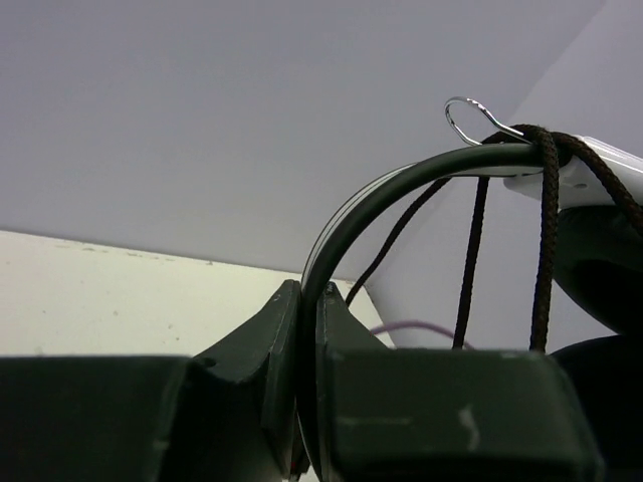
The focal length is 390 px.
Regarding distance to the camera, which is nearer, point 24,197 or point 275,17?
point 275,17

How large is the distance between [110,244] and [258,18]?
487 millimetres

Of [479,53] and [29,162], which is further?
[479,53]

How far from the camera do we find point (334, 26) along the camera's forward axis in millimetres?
611

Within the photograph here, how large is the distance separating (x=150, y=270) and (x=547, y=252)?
74.6 centimetres

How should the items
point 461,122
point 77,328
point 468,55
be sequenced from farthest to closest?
point 461,122
point 468,55
point 77,328

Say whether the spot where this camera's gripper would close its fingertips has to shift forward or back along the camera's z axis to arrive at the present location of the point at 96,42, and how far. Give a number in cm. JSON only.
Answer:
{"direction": "forward", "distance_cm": 37.4}

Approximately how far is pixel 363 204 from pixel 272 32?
568 mm

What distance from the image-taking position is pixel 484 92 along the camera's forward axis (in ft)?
2.641

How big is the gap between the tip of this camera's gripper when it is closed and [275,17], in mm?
556

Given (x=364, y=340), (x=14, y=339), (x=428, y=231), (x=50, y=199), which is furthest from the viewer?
(x=428, y=231)

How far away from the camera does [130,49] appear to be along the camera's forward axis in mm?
543

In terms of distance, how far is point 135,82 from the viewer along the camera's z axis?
1.879 ft

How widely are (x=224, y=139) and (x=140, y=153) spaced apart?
0.140m

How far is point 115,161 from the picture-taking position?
0.641 metres

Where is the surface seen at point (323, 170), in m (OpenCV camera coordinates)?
(-0.002, -0.155, 0.802)

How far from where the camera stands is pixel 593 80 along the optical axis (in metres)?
0.733

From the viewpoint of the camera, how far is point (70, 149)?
0.606 metres

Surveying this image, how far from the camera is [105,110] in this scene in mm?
586

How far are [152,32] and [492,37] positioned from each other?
589 mm

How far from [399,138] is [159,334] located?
1.943 feet

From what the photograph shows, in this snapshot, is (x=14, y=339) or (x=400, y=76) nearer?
(x=14, y=339)

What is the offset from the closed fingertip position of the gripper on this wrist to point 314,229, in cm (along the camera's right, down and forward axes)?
(-1.5, -5.5, 75.9)

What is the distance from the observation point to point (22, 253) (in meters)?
0.636

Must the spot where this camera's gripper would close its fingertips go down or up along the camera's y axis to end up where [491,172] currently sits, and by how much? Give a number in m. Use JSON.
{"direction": "up", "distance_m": 0.042}

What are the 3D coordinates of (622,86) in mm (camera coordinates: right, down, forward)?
(531, -284, 692)

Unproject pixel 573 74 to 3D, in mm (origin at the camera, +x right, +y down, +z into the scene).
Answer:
(491, -338, 765)
